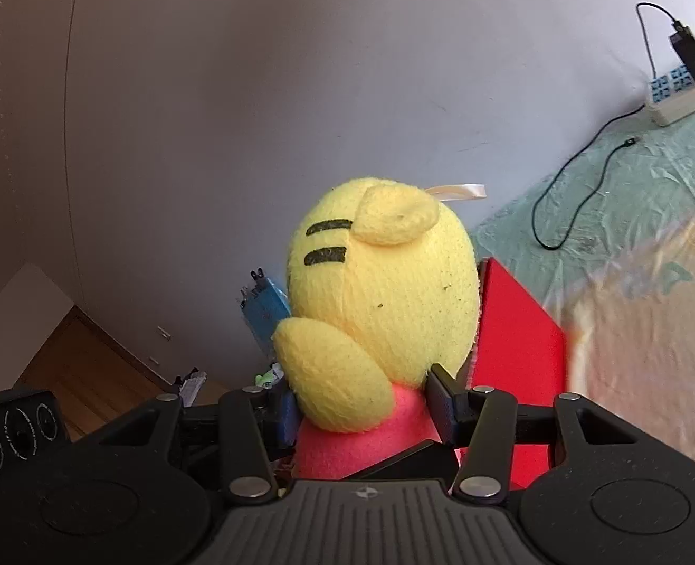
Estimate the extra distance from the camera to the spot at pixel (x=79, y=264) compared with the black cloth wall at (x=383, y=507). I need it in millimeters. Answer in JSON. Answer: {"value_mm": null}
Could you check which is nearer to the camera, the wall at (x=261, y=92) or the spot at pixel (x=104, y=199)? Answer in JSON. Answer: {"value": "wall at (x=261, y=92)"}
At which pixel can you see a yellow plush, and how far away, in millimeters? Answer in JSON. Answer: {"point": [382, 298], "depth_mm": 120}
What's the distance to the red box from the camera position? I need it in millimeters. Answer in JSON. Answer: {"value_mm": 313}
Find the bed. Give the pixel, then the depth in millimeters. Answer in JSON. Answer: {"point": [683, 303], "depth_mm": 248}
